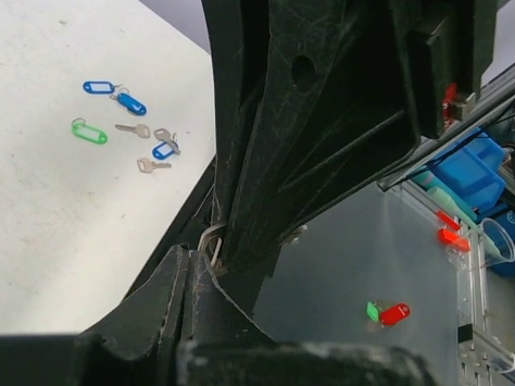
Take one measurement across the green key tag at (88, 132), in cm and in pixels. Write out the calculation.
Actual size ≈ 5.3 cm
Endpoints: (71, 122), (106, 143)
Apparent size = √((106 − 71)² + (143 − 122)²) = 41 px
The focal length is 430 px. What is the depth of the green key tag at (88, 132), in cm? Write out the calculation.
Distance = focal length × actual size ÷ apparent size = 430 × 5.3 ÷ 41 = 55.6 cm
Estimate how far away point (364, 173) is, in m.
0.15
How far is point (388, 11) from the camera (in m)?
0.10
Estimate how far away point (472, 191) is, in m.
1.00
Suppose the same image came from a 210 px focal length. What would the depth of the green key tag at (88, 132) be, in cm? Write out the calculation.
Distance = focal length × actual size ÷ apparent size = 210 × 5.3 ÷ 41 = 27.1 cm
